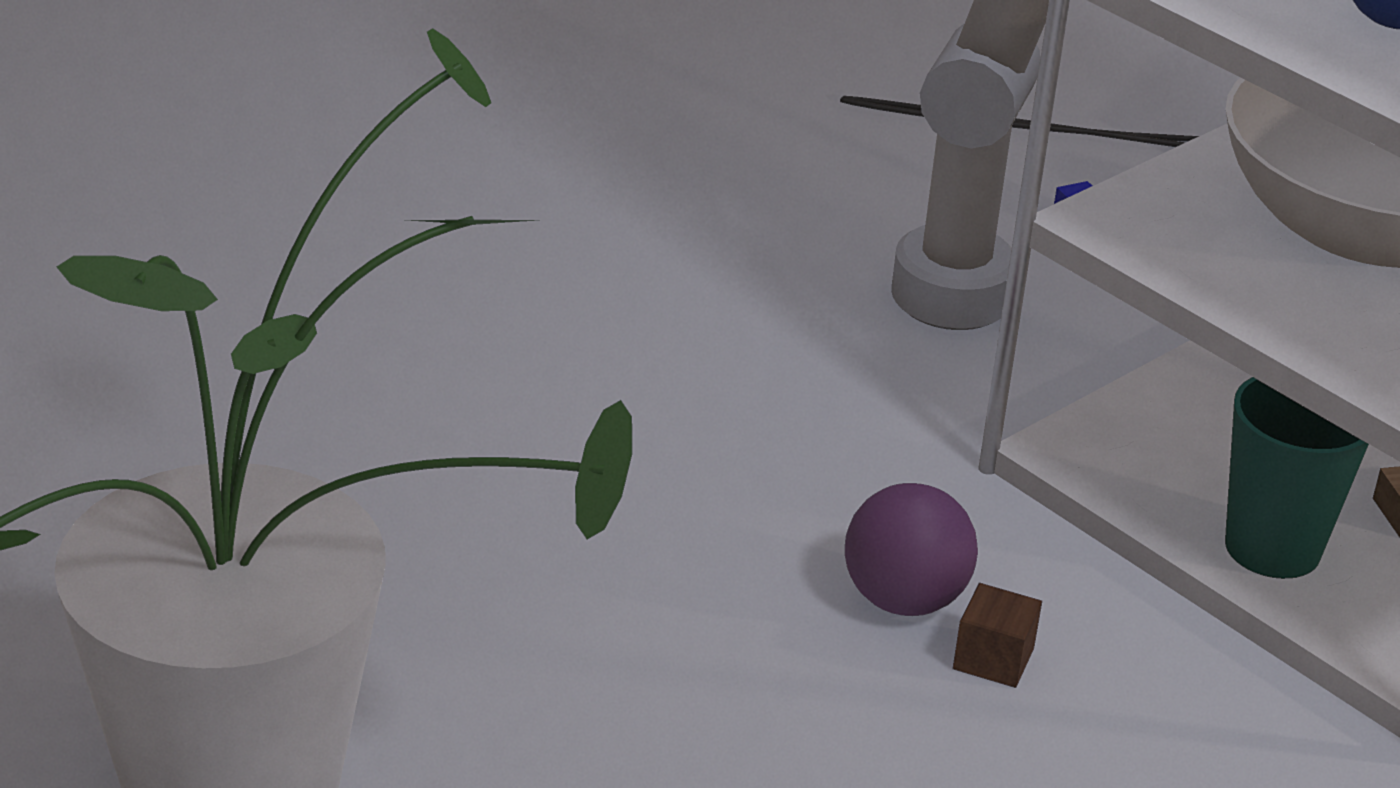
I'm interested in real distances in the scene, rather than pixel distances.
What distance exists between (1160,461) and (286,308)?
50.3cm

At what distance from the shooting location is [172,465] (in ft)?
4.730

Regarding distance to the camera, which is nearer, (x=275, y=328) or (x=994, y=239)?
(x=275, y=328)

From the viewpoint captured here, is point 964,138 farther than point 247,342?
Yes

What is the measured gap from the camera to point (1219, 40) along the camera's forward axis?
1.255 m

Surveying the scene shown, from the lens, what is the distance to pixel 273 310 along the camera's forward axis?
1139mm

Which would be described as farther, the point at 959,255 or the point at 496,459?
the point at 959,255

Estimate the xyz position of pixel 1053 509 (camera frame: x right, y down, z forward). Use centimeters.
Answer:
(18.8, 6.2, 145.6)

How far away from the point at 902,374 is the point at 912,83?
1.136ft

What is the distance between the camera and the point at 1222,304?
1.336m

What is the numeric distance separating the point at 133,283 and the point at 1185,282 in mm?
572

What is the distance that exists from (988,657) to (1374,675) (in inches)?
7.49

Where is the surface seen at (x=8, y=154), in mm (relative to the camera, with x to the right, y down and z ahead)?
(-428, -148, 1689)

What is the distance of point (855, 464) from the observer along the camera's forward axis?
1.480 m

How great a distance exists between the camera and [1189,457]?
1.479m

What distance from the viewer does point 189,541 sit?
3.903ft

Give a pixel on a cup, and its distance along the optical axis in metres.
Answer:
(1285, 482), 1.354 metres

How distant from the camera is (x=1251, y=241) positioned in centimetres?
138.6
